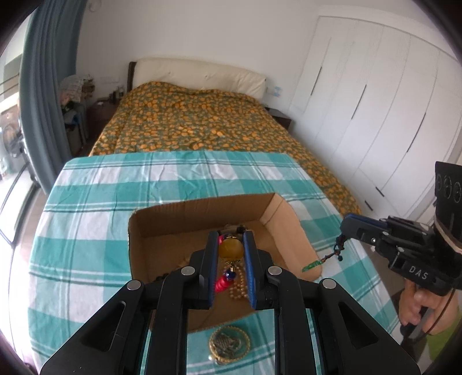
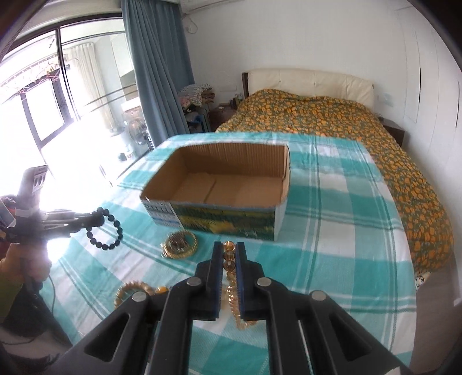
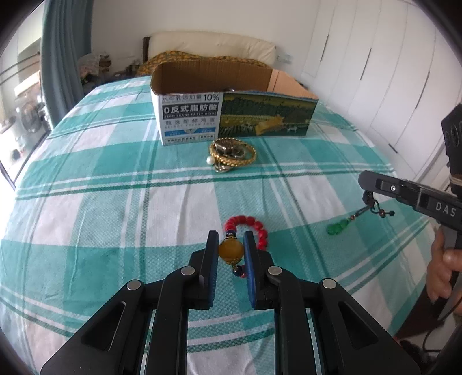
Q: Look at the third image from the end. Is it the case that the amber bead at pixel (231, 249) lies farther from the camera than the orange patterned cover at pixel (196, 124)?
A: No.
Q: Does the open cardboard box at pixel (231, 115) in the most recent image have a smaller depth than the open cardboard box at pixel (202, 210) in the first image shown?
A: Yes.
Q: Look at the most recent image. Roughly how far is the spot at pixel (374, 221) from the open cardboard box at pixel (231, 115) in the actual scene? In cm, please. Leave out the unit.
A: 27.4
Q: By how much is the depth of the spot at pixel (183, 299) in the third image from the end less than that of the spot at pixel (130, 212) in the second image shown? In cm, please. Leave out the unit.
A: 37.5
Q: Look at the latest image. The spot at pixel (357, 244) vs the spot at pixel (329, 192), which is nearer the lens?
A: spot at pixel (357, 244)
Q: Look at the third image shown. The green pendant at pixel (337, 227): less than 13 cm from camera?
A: No.
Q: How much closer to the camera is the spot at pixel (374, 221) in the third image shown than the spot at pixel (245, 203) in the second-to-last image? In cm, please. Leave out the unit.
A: 17.8
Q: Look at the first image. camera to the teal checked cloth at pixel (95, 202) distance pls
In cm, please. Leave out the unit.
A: 34.2
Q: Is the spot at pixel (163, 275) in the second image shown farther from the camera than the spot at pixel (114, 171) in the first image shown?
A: No.
